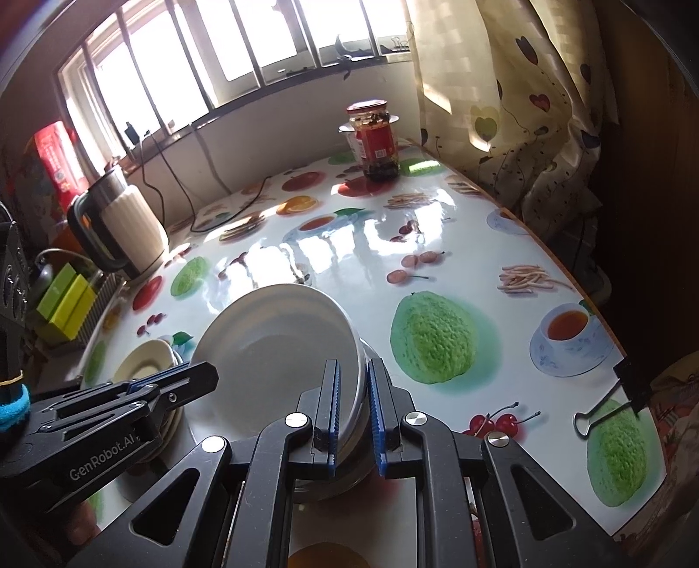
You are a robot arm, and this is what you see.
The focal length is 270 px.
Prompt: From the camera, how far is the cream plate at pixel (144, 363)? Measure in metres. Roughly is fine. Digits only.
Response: 0.25

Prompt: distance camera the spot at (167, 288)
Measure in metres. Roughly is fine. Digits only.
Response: 0.38

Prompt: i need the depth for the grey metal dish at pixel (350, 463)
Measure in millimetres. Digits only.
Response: 126

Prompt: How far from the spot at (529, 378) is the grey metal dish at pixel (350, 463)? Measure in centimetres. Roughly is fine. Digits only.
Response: 14

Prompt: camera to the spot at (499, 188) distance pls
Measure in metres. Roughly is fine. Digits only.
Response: 0.45

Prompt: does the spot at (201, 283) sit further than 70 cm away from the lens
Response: nope

